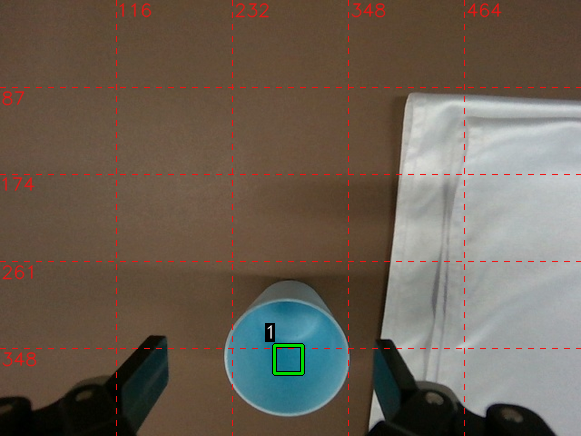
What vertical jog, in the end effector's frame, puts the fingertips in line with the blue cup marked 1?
down 5.7 centimeters
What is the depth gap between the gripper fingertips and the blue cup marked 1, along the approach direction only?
11.1 centimeters
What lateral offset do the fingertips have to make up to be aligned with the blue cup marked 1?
right 0.6 centimeters
